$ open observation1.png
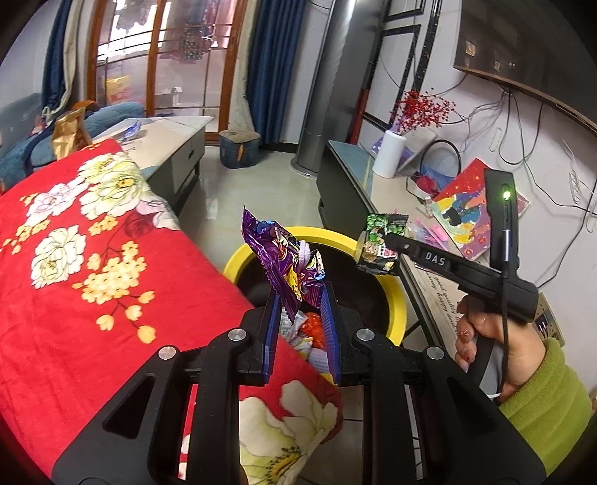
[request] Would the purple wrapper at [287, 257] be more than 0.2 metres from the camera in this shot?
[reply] no
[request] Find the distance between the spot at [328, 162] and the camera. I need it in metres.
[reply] 1.133 metres
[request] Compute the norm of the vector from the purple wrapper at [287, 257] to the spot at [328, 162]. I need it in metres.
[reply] 1.104 metres
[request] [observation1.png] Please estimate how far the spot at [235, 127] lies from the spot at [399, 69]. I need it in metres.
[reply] 1.354 metres
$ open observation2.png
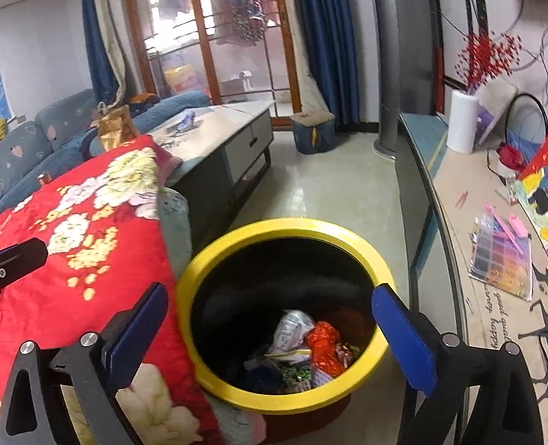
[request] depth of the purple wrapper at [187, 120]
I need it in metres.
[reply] 1.159 metres
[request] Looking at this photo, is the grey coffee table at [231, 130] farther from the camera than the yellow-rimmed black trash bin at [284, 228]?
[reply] yes
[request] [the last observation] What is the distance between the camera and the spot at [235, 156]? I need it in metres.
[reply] 1.158 metres
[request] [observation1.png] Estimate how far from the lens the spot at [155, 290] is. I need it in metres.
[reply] 0.191 metres
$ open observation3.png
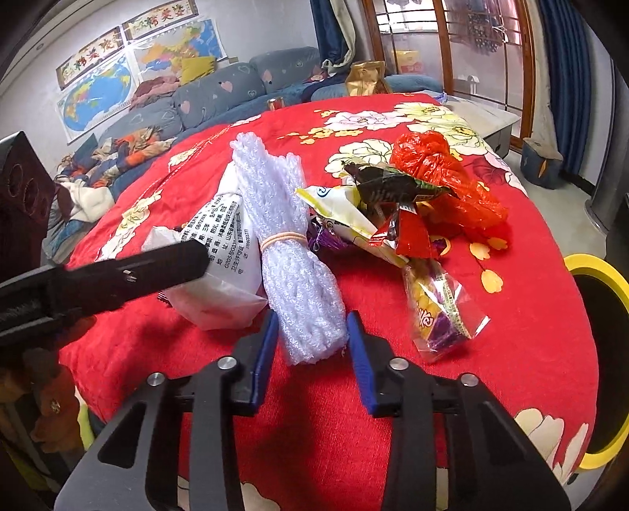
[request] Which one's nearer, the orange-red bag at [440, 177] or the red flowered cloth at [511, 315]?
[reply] the red flowered cloth
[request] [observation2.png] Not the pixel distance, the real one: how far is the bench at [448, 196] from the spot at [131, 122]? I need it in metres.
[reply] 1.247 metres
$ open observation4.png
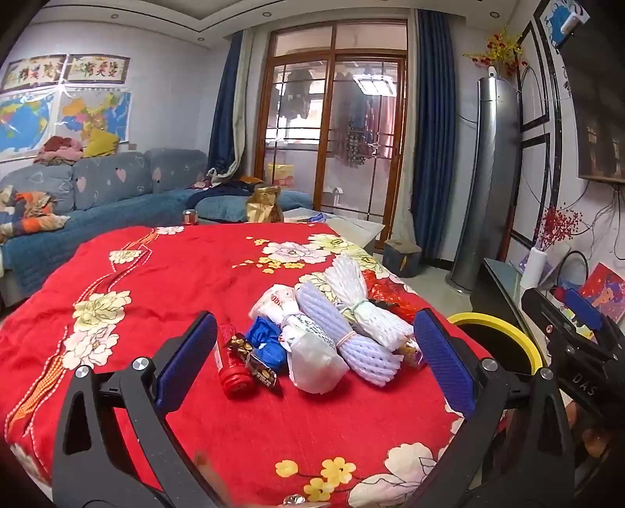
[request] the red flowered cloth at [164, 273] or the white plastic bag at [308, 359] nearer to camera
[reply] the white plastic bag
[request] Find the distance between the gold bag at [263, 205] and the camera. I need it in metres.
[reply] 1.131 metres
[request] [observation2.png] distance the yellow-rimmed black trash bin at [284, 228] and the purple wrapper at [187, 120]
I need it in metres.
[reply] 1.041 metres
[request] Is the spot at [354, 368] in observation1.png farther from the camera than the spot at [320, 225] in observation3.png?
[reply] no
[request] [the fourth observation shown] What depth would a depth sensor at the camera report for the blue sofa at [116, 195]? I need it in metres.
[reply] 1.776 metres
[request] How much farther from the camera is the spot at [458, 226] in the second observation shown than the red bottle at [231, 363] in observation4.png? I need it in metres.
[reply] 0.201 metres
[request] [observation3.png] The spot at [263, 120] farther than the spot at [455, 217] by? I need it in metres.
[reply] 0.410 metres
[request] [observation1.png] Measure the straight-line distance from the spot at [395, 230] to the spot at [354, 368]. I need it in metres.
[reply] 0.217 metres
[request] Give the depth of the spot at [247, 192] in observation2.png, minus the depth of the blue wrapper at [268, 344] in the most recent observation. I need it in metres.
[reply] 1.105 metres
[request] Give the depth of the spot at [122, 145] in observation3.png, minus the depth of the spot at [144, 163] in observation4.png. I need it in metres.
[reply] -0.649 metres
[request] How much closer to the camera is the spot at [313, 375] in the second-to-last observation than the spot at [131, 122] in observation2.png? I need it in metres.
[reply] 0.868 metres
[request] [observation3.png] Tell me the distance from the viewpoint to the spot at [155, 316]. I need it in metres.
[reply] 0.170 metres
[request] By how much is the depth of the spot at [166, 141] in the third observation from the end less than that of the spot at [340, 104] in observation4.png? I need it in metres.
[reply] 1.235 metres
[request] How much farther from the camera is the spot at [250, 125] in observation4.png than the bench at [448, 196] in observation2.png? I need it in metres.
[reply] 2.076 metres
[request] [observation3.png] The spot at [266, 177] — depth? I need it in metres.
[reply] 0.146 metres
